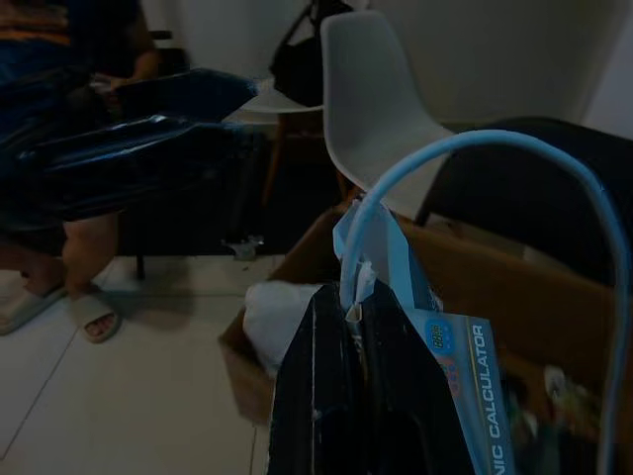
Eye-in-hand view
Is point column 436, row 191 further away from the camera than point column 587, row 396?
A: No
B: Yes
B
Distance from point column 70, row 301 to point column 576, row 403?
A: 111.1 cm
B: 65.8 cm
A
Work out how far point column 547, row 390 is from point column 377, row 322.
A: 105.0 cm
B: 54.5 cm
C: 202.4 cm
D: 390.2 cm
B
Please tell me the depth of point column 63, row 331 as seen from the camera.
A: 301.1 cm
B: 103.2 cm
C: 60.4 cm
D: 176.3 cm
B
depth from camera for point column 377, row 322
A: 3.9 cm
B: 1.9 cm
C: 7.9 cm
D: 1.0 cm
C
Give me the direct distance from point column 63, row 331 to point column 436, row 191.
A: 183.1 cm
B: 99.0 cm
B
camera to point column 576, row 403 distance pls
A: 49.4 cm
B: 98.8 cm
A
